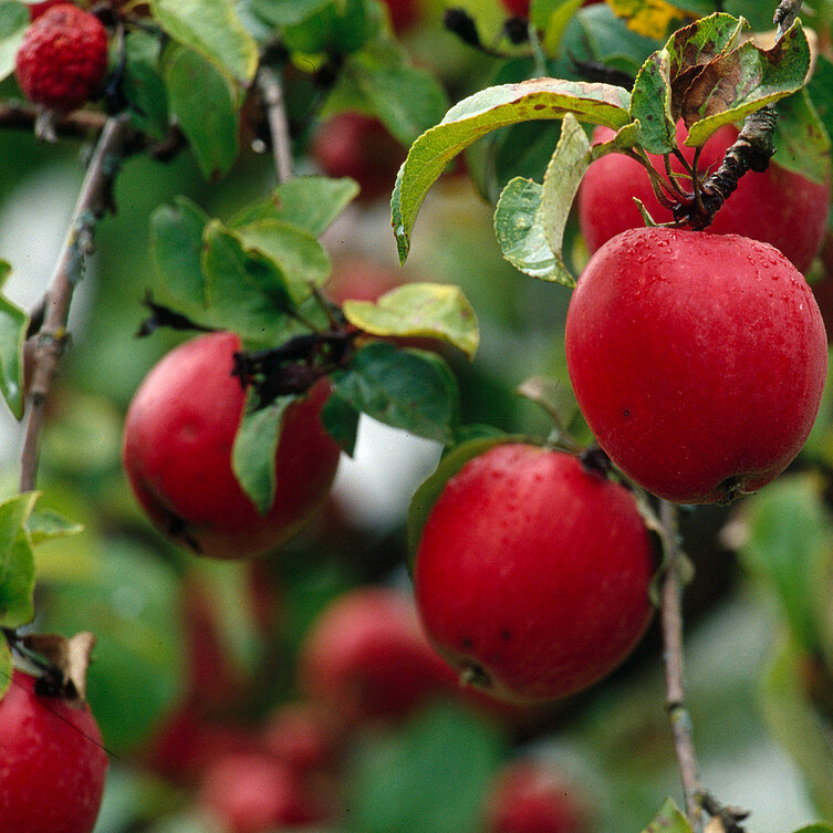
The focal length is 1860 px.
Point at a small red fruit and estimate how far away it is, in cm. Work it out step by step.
Pixel: (695, 360)
Edge pixels: (632, 229), (756, 487)
Apparent size = sqrt((756 - 632)^2 + (487 - 229)^2) = 286 px
True size ≈ 6.2 cm
Depth = focal length * true size / apparent size = 1860 * 6.2 / 286 = 40.3 cm
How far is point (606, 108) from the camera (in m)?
0.40
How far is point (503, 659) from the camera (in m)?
0.49
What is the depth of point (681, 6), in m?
0.48
